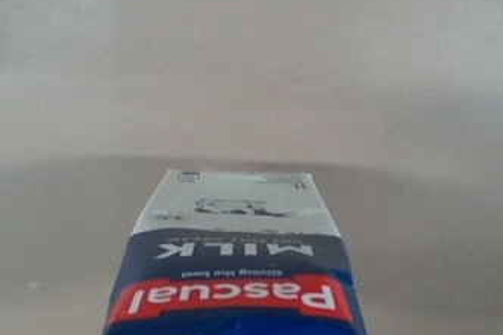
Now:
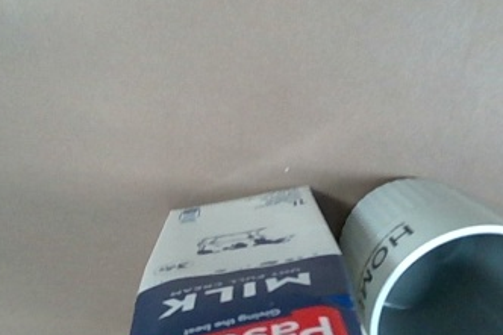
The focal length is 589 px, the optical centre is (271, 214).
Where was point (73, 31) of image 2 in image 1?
[481, 161]
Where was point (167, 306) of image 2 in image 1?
moved
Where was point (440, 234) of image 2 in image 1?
out of view
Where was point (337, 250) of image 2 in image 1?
moved
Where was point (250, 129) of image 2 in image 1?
out of view
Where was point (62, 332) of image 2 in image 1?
out of view
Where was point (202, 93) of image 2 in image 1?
out of view
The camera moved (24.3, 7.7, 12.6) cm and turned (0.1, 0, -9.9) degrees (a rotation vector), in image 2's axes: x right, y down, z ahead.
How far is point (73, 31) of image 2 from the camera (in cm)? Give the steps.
Match in image 1: (481, 161)
Lens distortion: small
Corrected for the turn = (481, 161) rotated by (-0.1, 0, 9.9) degrees = (487, 199)
Shift in x = 487 − 73 = 414 px
Pixels from centre = 487 − 271 = 216 px
Depth = (focal length × move right − pixels from centre × move ahead) / shift = (589 × 24.3 − 216 × 12.6) / 414 = (14312.7 − 2721.6) / 414 = 11591.1 / 414 = 28.0 cm
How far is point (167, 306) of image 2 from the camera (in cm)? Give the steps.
Match in image 1: it moved, so can't triangulate
Estimated depth ≈ 18.7 cm
